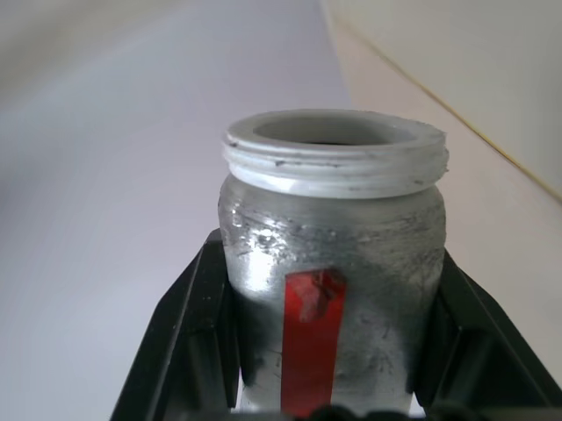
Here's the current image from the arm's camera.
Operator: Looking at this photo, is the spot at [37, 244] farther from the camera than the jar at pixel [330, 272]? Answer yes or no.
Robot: yes
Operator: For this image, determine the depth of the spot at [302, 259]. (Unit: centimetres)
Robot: 5.8 centimetres
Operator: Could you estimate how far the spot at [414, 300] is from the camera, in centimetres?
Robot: 6.2 centimetres
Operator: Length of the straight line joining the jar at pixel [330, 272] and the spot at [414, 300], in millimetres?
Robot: 18 millimetres
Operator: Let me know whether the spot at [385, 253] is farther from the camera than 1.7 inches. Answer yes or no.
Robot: yes
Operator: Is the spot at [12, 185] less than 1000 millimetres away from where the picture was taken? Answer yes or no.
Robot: yes
